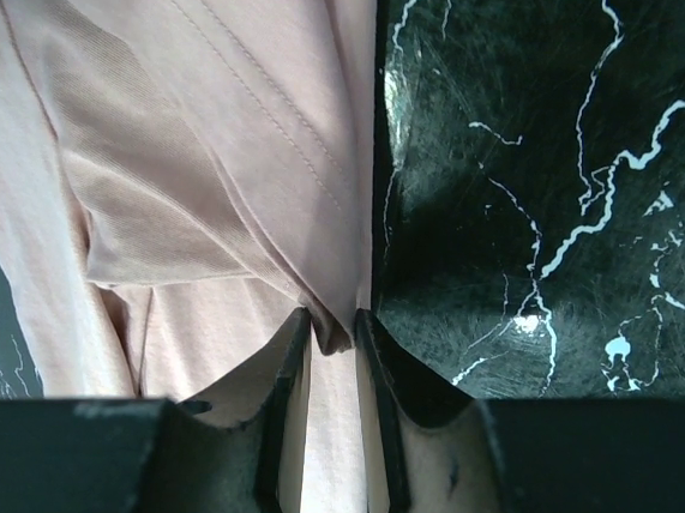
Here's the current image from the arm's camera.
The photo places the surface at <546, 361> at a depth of one hundred thirty-eight millimetres.
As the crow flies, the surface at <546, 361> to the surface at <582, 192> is fifty-three millimetres.
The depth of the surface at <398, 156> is one hundred twenty-nine millimetres.
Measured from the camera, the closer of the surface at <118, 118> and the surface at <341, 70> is the surface at <341, 70>.
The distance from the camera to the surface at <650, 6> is ninety-three millimetres.
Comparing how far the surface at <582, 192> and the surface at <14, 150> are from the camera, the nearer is the surface at <582, 192>.
